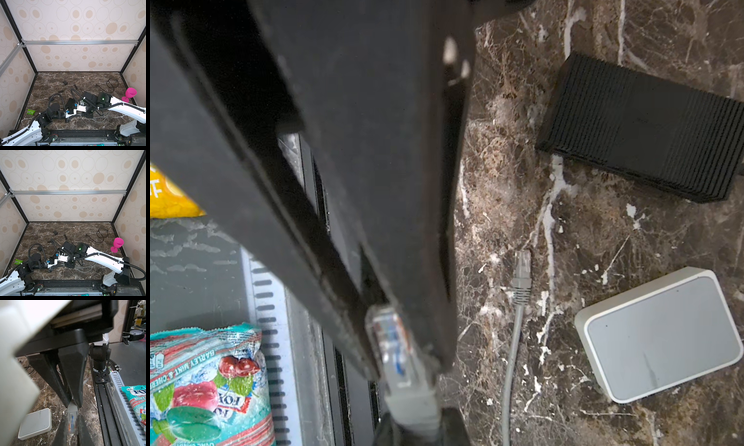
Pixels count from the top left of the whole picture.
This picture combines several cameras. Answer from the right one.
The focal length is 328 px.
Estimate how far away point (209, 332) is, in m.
0.29
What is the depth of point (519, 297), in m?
0.27
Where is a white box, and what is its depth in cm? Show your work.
Position in the image: (661, 341)
Opposite edges: (589, 363), (728, 308)
Size in pixels = √((728 − 589)² + (363 − 308)²) = 149 px
Actual size ≈ 10.9 cm
Depth = focal length × actual size ÷ size in pixels = 328 × 10.9 ÷ 149 = 24.0 cm
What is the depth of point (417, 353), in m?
0.08
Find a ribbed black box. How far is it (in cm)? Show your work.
Position in the image: (652, 128)
Opposite edges: (552, 95), (741, 159)
Size in pixels = √((741 − 552)² + (159 − 95)²) = 200 px
Actual size ≈ 14.1 cm
Depth = focal length × actual size ÷ size in pixels = 328 × 14.1 ÷ 200 = 23.1 cm
